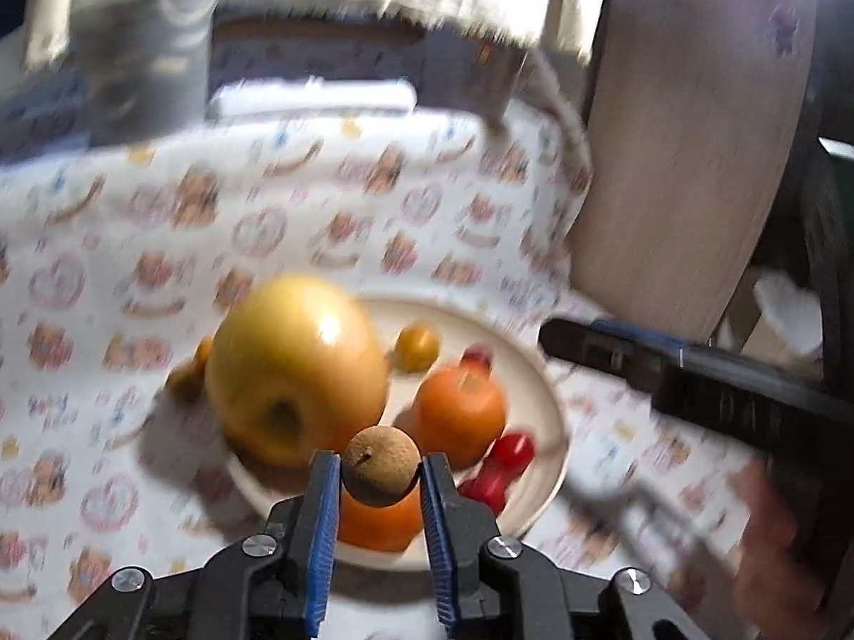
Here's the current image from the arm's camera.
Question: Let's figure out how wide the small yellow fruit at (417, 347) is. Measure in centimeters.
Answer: around 3.0 cm

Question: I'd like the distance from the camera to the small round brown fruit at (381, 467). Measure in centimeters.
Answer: around 11.6 cm

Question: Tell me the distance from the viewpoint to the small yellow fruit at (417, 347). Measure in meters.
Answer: around 0.274 m

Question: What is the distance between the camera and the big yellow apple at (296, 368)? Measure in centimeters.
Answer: around 17.5 cm

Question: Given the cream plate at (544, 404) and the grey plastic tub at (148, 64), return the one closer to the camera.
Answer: the grey plastic tub

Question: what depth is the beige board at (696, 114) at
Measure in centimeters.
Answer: around 25.2 cm

